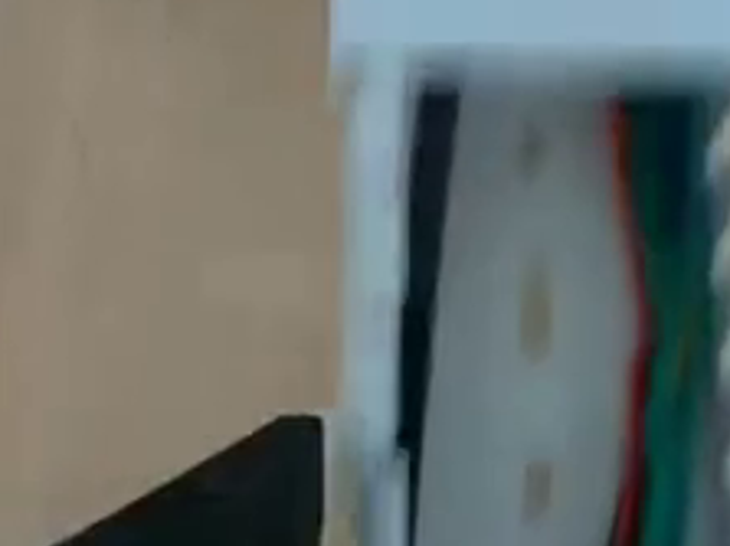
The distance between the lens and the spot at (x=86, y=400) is 15.9 centimetres.
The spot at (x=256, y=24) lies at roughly 16.8 centimetres from the camera.
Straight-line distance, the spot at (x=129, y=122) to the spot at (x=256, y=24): 2.5 centimetres.
